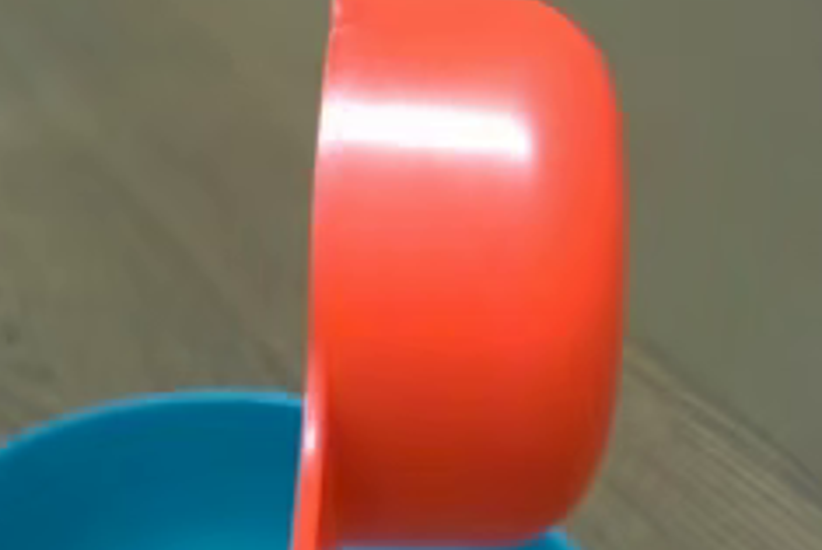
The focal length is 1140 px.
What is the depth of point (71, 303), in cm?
49.2
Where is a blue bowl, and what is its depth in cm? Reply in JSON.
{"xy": [113, 516], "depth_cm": 29.7}
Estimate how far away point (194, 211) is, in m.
0.565
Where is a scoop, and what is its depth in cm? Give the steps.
Location: (470, 201)
Opposite edges: (305, 400), (605, 421)
Span in the image = √((605 - 305)² + (421 - 400)²) = 301 px
Physical span ≈ 2.9 cm
Depth = focal length × physical span / span in the image = 1140 × 2.9 / 301 = 11.0 cm
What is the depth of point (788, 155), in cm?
43.6
